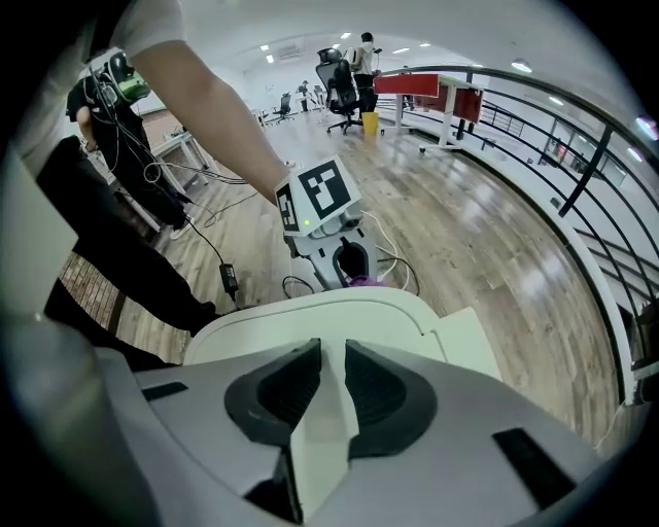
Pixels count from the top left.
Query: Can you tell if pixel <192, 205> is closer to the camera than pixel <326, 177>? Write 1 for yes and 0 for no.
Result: 0
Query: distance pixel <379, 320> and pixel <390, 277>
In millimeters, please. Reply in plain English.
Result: Pixel <379, 320> and pixel <390, 277> sit about 486 mm from each other.
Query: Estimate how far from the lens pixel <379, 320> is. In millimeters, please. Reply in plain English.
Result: Pixel <379, 320> appears at a camera distance of 128 mm.
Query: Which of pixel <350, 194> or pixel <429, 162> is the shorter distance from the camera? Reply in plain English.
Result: Comparing how far pixel <350, 194> and pixel <429, 162> are from the camera, the nearer is pixel <350, 194>.
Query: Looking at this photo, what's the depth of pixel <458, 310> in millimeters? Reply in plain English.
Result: Pixel <458, 310> has a depth from the camera of 462 mm.
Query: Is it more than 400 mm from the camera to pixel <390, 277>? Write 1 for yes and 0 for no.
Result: 1
